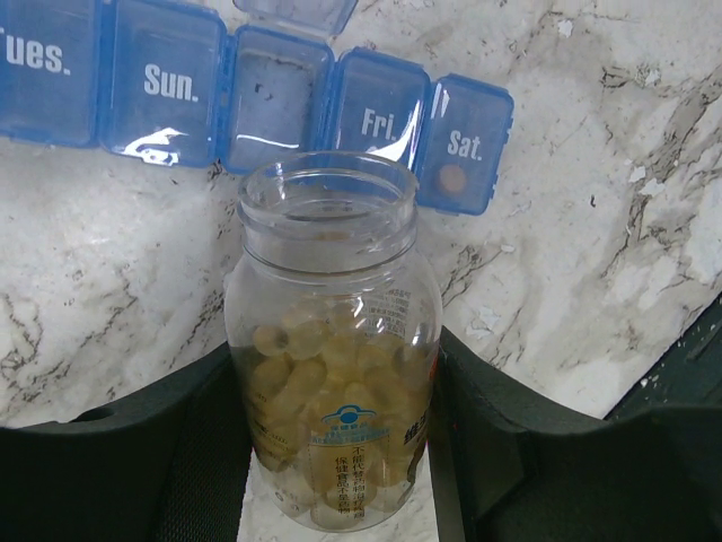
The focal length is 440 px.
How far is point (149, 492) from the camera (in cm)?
6.5
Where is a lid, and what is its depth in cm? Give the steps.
Pixel: (467, 124)
Edge pixels: (444, 210), (479, 82)
Size in pixels = sqrt((479 - 444)^2 + (210 - 82)^2) = 133 px
True size ≈ 3.9 cm
Depth = focal length * true size / size in pixels = 440 * 3.9 / 133 = 12.9 cm
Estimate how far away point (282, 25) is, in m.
0.135
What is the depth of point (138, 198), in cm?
13.4
